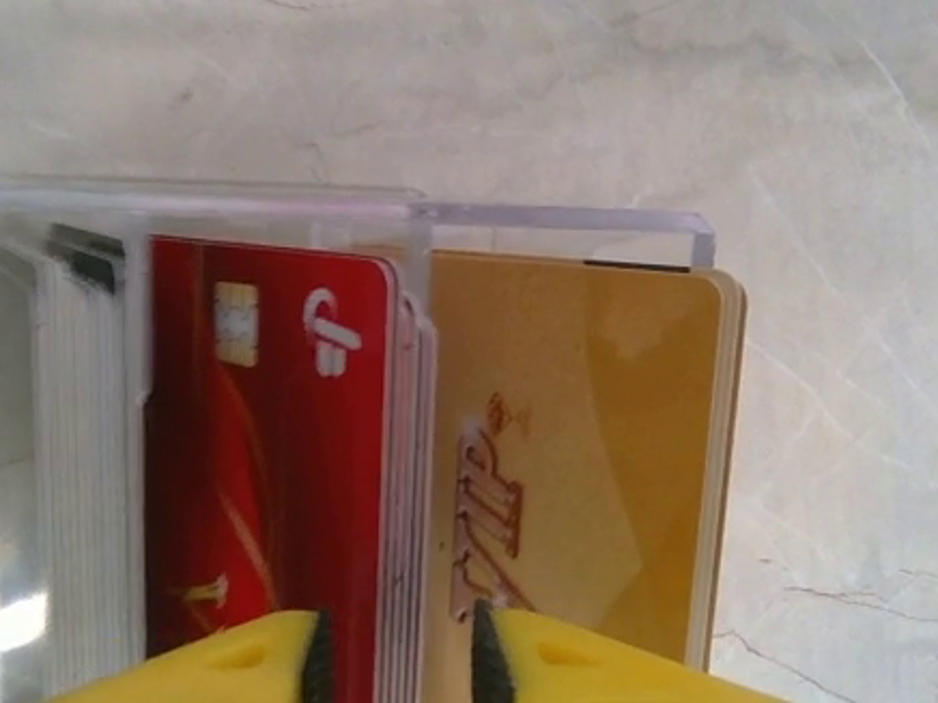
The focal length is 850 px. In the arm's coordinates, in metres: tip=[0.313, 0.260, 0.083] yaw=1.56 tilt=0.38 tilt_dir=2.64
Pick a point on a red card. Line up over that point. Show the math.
Red card: at (265, 413)
Going straight down, the gripper lands at: (385, 614)
Offset right in the image ≈ -0.013 m
Offset up in the image ≈ 0.024 m
Image right, in the arm's axes = (cos(yaw), sin(yaw)) = (cos(1.56), sin(1.56)) = (0.011, 1.000)
Image up, in the arm's axes = (-sin(yaw), cos(yaw)) = (-1.000, 0.011)
Move = offset right × image right + offset up × image up = -0.013 × (0.011, 1.000) + 0.024 × (-1.000, 0.011) = (-0.024, -0.013) m
Target = tip + move = (0.313, 0.260) + (-0.024, -0.013) = (0.289, 0.247) m
Length of the move = √((-0.024)² + (-0.013)²) = 0.027 m
Already lined up (within 0.02 m)? 0.027 ≥ 0.02, so no
